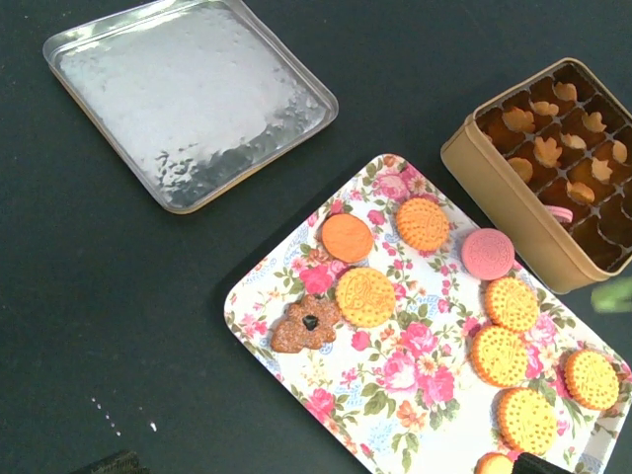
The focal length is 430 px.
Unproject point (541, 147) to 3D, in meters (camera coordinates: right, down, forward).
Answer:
(0.210, -0.083, 0.394)

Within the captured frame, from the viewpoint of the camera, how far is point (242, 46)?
40.7 centimetres

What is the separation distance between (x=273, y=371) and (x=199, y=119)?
21.6cm

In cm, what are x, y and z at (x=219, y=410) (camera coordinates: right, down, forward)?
(-6.4, 11.5, 28.6)

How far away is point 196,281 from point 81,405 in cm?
10.4

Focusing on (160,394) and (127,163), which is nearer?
(160,394)

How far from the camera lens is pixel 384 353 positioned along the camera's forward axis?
323 mm

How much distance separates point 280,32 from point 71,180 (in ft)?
0.798

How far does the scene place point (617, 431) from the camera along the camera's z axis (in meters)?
0.329

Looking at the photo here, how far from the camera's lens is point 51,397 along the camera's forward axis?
26.7 centimetres

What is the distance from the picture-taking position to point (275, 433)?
11.33 inches

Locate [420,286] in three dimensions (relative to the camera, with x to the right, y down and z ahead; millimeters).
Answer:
(86, 41, 351)

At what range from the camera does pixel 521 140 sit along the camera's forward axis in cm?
38.7

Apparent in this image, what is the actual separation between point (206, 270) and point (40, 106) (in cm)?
18.6

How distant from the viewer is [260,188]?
35.6cm

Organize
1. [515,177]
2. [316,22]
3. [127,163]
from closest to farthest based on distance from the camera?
[127,163], [515,177], [316,22]

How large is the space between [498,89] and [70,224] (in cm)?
44.0

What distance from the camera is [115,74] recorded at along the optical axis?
1.192 ft

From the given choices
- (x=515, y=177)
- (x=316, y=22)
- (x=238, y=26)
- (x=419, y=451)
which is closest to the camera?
(x=419, y=451)

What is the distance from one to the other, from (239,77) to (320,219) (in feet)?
0.515

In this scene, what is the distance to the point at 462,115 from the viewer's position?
443 mm

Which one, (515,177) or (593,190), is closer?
(515,177)
